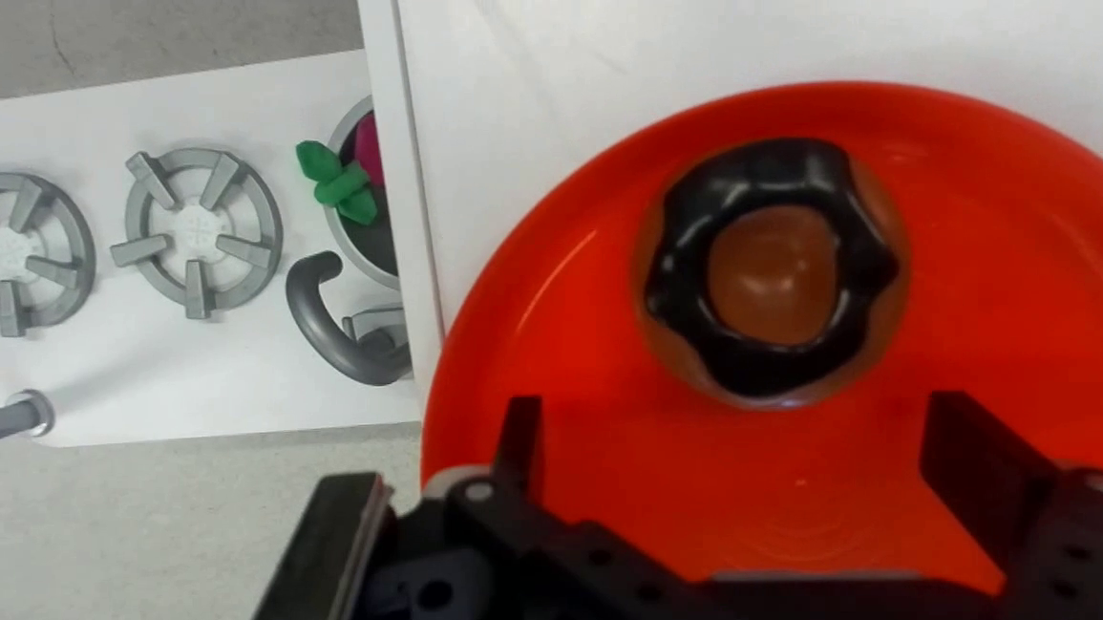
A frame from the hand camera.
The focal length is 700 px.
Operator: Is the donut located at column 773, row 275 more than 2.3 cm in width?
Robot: Yep
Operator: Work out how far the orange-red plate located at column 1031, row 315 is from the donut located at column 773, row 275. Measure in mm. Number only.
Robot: 66
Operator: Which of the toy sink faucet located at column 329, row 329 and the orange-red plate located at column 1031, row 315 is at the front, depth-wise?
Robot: orange-red plate
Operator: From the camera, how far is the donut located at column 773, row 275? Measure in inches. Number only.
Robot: 5.8
